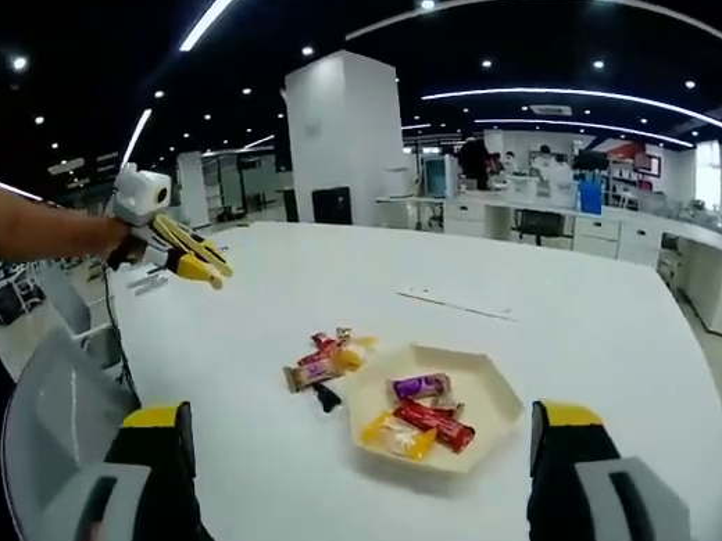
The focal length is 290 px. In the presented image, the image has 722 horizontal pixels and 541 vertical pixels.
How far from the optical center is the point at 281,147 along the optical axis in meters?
4.441

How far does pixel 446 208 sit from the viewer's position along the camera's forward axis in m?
2.471

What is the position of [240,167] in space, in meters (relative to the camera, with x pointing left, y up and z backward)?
(2.462, 2.132, -5.388)

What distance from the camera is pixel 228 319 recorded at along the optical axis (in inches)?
24.16

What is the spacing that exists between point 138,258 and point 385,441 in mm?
383

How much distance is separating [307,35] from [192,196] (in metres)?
4.284

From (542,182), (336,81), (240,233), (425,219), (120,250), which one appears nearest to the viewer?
(120,250)

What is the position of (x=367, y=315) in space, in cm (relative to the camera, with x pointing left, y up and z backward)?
(-1.3, -9.2, -59.1)

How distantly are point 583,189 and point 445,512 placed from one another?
2.523m

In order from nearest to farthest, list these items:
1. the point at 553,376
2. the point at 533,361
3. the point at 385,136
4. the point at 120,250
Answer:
1. the point at 120,250
2. the point at 553,376
3. the point at 533,361
4. the point at 385,136

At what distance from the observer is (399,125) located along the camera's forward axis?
3.478 metres

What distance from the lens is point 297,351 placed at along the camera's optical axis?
0.484m

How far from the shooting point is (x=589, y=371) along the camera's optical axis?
330 millimetres

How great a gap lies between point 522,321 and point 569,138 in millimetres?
6869

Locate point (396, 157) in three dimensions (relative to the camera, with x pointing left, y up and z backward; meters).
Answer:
(-0.444, 1.431, -3.485)

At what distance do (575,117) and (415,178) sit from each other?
517.2 centimetres

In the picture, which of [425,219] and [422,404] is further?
[425,219]

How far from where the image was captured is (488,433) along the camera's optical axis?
0.899 ft

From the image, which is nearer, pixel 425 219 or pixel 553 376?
pixel 553 376

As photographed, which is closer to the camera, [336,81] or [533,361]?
[533,361]

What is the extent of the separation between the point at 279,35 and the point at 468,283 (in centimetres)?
344.9

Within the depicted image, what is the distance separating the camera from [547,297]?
57.8 cm

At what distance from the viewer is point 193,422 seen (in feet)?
1.030
